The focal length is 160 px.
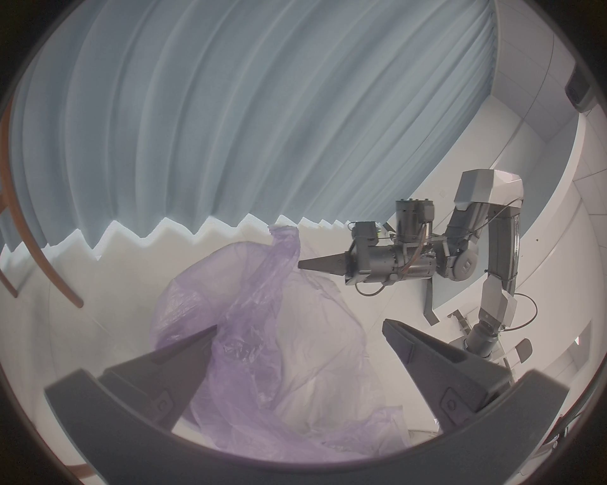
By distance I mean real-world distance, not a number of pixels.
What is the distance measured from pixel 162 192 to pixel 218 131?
30.4cm

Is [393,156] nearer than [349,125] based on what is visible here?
No

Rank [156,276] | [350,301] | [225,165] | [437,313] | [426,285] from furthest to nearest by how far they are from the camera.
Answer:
[426,285] → [437,313] → [350,301] → [225,165] → [156,276]

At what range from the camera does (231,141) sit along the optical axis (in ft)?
1.521

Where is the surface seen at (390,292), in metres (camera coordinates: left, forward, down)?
(-0.657, 1.119, 0.378)

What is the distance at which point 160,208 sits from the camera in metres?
0.472

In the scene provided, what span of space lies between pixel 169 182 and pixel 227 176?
210 mm

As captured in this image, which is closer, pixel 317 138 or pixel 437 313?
pixel 317 138

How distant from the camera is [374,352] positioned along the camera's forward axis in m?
0.650

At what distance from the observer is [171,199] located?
485mm

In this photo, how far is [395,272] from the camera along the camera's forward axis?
0.204m

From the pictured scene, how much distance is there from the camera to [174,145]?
370 millimetres

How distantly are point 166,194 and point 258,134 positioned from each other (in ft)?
1.279

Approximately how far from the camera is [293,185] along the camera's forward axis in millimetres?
704

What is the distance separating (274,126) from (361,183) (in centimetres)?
78.5

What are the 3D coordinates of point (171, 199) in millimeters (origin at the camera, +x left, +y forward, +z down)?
(477, 485, -158)

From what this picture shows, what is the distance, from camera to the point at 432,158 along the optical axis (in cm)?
138.5

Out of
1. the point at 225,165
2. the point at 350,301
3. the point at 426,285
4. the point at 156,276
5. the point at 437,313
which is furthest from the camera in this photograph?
the point at 426,285

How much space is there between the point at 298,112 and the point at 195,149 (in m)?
0.355

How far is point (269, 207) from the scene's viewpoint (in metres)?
0.780

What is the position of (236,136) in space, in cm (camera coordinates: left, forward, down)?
(22.1, 46.0, -35.0)

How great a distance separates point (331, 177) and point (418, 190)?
1.823 metres

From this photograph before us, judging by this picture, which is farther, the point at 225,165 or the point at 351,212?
the point at 351,212
